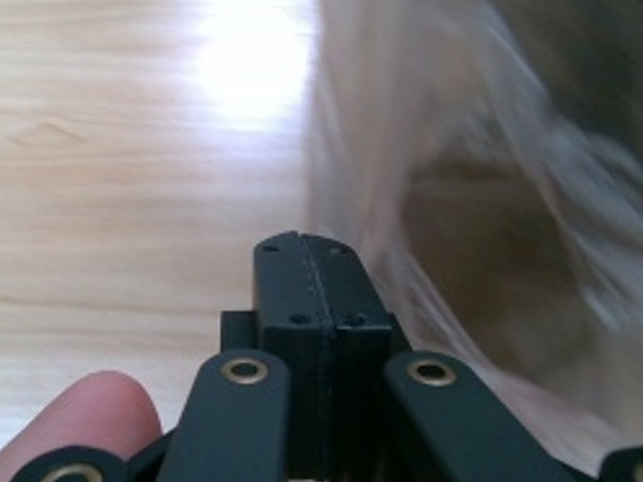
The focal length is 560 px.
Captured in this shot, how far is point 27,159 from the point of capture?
0.170 meters

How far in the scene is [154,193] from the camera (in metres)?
0.175

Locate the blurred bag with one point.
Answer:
[530, 237]

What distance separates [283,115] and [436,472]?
0.172 metres

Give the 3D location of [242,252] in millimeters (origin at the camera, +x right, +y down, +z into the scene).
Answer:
(-25, 4, 171)

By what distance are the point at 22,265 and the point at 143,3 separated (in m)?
0.140

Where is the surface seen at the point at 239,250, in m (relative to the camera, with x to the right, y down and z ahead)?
(-0.025, 0.003, 0.171)

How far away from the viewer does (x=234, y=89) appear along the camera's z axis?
8.53 inches

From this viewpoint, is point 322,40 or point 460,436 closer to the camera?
point 460,436

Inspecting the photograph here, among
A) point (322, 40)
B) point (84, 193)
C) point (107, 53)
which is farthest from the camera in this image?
point (322, 40)

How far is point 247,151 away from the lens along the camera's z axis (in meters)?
0.198

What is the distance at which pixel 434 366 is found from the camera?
77mm

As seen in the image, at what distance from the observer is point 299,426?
0.267ft

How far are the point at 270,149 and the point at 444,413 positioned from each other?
5.83 inches

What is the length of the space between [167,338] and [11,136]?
0.090 m

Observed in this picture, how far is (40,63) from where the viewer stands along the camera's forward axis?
19.8 centimetres

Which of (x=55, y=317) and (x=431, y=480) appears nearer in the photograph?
(x=431, y=480)

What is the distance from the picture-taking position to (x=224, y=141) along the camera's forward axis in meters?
0.198
